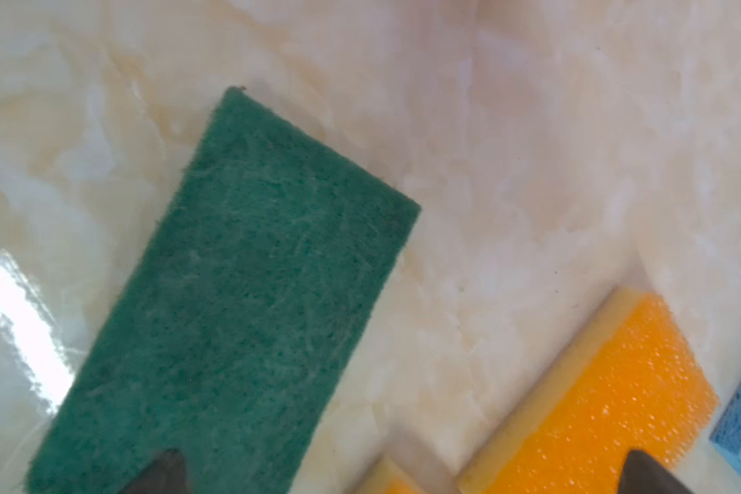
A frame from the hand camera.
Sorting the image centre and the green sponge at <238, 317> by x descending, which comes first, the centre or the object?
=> the centre
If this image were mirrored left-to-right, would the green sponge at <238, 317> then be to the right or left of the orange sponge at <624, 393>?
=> right
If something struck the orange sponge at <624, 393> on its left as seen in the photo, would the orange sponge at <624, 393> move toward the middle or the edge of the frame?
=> the edge
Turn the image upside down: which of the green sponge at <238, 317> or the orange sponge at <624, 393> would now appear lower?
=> the green sponge
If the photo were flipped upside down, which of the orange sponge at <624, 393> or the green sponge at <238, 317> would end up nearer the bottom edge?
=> the green sponge
